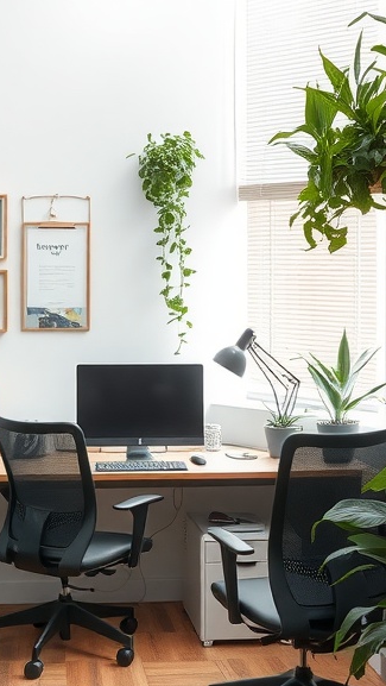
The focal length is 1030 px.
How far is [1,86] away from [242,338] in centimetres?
158

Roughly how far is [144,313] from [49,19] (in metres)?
1.41

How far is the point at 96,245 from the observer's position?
4.68m

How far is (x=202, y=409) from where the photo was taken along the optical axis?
14.9 feet

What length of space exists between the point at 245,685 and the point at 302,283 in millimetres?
1837

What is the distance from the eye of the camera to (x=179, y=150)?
14.9ft

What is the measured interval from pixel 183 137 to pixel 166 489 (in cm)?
161

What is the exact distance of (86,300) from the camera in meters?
4.67

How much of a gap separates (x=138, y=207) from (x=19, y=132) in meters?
0.64

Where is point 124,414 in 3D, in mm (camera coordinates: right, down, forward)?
(-302, 311, 4512)

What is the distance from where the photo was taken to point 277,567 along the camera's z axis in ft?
10.4

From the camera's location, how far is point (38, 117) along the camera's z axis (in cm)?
462

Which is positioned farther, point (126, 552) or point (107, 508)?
point (107, 508)

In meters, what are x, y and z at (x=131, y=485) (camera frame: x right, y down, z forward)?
(-0.25, 0.57, 4.16)

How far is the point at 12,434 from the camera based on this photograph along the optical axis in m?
3.82

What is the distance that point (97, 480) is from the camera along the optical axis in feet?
13.4

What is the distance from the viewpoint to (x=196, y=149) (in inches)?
184

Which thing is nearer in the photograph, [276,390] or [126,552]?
[126,552]

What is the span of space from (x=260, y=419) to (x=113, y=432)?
2.18ft

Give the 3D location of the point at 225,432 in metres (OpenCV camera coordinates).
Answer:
(0.15, 0.41, 4.77)
